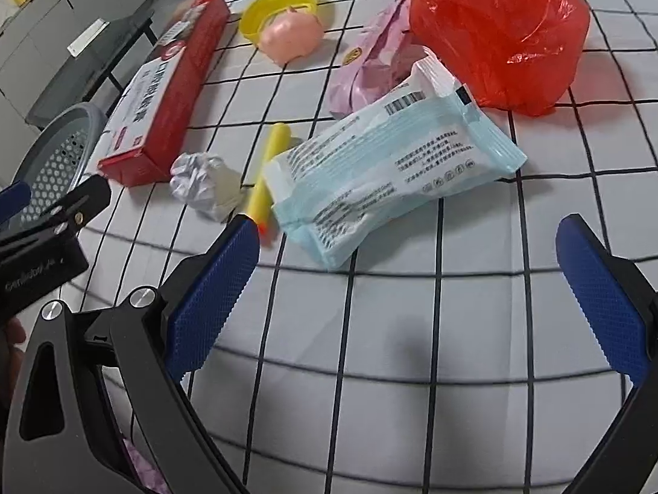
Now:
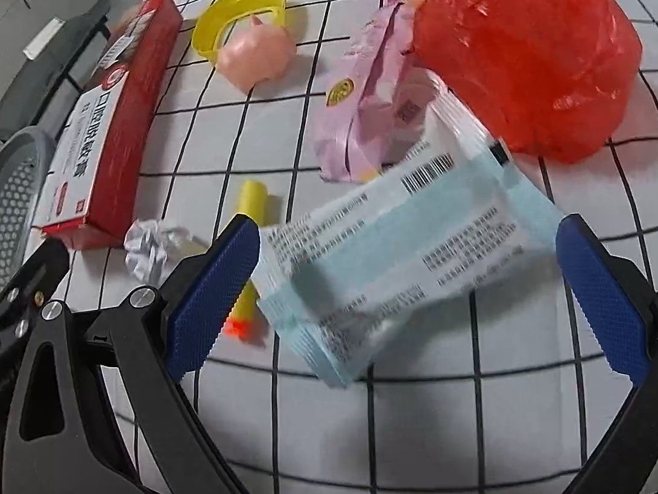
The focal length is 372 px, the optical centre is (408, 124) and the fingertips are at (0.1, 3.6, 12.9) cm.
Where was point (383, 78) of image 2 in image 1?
[386, 49]
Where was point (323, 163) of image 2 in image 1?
[334, 106]
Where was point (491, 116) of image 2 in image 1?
[465, 75]
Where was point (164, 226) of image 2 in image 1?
[206, 155]
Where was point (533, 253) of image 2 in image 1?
[485, 168]
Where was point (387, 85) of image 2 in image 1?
[388, 53]
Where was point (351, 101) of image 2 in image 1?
[358, 61]
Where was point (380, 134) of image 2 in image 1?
[379, 86]
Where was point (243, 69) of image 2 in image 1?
[280, 47]
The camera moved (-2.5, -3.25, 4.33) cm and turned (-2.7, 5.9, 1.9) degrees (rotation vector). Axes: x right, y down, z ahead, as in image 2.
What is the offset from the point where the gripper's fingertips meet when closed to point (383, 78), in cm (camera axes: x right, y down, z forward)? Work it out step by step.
In image 1: (386, 49)
Lens distortion: small
With the camera's turn undone = (386, 49) rotated by (2.7, -5.9, -1.9) degrees = (344, 31)
Parallax in y = 31 - 78 = -47 px
Pixels from centre = 31 - 124 = -93 px
Depth = (focal length * move down - pixels from centre * move ahead) / parallax = (372 * (-3.25) - (-93) * 4.33) / (-47) = (-1209 - (-402.69)) / (-47) = -806.31 / (-47) = 17.2 cm
Right of the camera = (x - centre x) * depth / focal length = (383 - 408) * 17.2 / 372 = -1.2 cm
Down from the camera = (y - centre y) * depth / focal length = (78 - 124) * 17.2 / 372 = -2.1 cm
Offset = (right, down, depth) - fingertips = (-1.2, -2.1, 17.2) - (0.1, 3.6, 12.9) = (-1.3, -5.7, 4.3) cm
Would the fingertips close on that exact spot? no
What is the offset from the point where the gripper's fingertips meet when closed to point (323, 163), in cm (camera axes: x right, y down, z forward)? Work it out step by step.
In image 1: (334, 106)
Lens distortion: small
With the camera's turn undone = (334, 106) rotated by (2.7, -5.9, -1.9) degrees = (292, 91)
Parallax in y = 91 - 163 = -72 px
Pixels from centre = 91 - 124 = -33 px
Depth = (focal length * move down - pixels from centre * move ahead) / parallax = (372 * (-3.25) - (-33) * 4.33) / (-72) = (-1209 - (-142.89)) / (-72) = -1066.11 / (-72) = 14.8 cm
Right of the camera = (x - centre x) * depth / focal length = (323 - 408) * 14.8 / 372 = -3.4 cm
Down from the camera = (y - centre y) * depth / focal length = (163 - 124) * 14.8 / 372 = 1.6 cm
Offset = (right, down, depth) - fingertips = (-3.4, 1.6, 14.8) - (0.1, 3.6, 12.9) = (-3.5, -2.0, 1.9) cm
Would the fingertips close on that exact spot? no
